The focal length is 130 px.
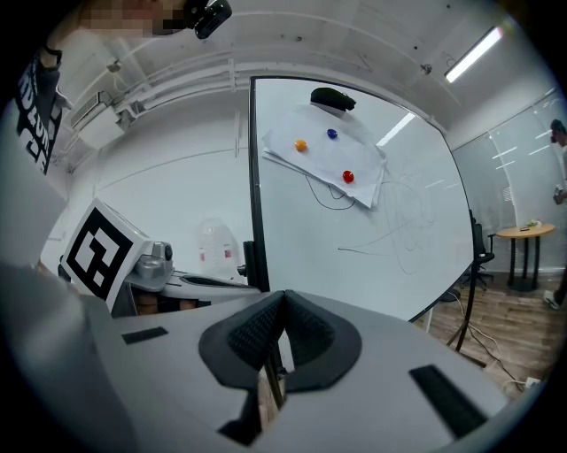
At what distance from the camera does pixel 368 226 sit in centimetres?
28.9

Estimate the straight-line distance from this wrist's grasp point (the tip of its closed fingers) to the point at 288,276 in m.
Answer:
0.158

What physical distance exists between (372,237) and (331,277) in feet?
0.455

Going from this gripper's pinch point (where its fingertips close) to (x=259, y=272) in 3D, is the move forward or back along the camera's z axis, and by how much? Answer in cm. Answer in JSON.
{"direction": "forward", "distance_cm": 14.2}

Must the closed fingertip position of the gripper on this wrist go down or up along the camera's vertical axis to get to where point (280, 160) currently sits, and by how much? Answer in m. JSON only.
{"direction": "up", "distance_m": 0.200}

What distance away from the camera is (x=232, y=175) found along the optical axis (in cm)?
124.4

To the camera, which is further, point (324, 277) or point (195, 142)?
point (195, 142)

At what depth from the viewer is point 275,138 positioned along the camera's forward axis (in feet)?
0.940

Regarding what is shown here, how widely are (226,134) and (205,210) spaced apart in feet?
3.086

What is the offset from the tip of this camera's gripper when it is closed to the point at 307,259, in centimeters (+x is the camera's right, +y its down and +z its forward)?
(5.2, 1.7, 15.8)

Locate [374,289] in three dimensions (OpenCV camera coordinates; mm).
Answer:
(216, 157, 271)

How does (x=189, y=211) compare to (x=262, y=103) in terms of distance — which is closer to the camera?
(x=262, y=103)

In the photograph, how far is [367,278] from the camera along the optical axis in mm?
273

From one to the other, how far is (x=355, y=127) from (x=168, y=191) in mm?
1689

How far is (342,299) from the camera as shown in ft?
0.856

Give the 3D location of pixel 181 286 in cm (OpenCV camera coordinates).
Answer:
(-9.8, 5.7, 10.0)

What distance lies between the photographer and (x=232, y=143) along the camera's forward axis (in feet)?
4.258

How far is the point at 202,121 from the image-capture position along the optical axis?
4.272 ft

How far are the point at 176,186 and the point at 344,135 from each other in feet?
5.200

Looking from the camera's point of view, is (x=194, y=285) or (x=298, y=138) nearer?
(x=194, y=285)

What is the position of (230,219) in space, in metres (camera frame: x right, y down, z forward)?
(-0.504, -0.051, 1.175)

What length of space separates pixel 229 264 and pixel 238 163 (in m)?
0.998

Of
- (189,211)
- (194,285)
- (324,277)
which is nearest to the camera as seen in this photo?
(194,285)

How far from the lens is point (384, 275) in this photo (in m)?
0.278

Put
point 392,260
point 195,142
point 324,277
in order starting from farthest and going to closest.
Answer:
point 195,142, point 392,260, point 324,277

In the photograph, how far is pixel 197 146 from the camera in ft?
4.108

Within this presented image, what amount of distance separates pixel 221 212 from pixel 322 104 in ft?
3.762
